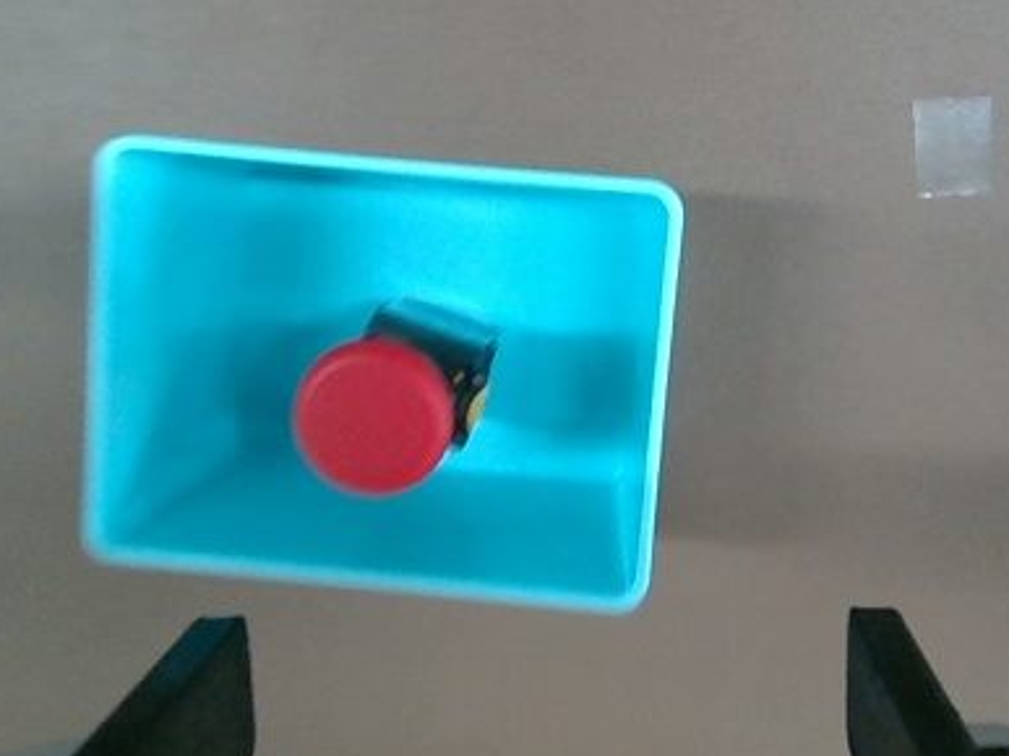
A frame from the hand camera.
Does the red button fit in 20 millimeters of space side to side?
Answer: No.
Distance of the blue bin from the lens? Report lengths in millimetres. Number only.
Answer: 317
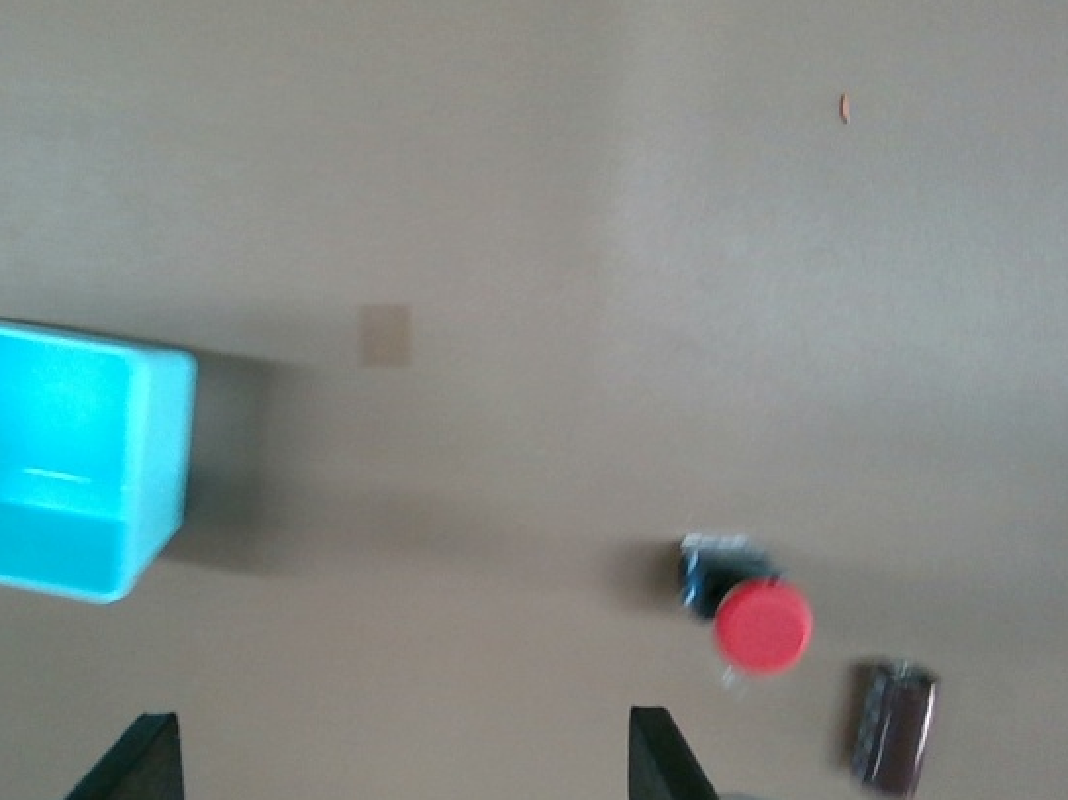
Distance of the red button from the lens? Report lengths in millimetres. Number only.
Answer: 304
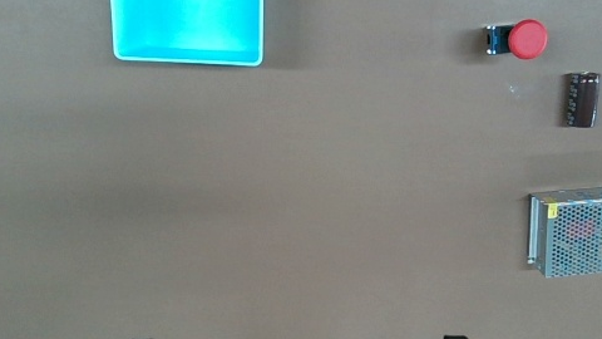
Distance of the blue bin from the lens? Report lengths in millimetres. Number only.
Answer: 528
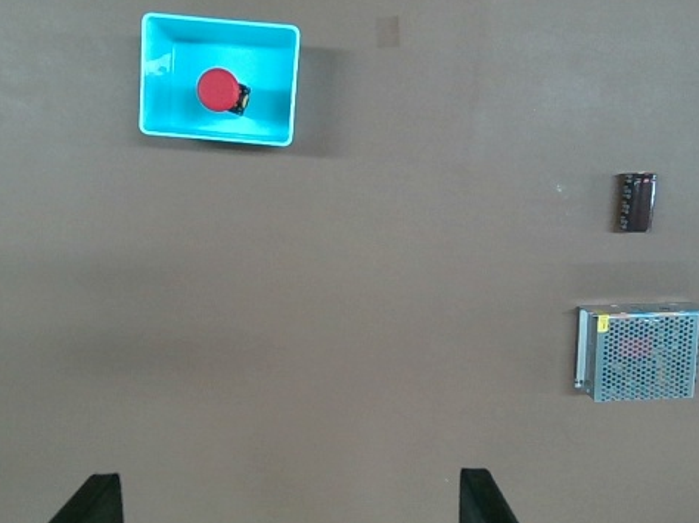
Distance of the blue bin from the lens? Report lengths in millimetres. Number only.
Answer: 589
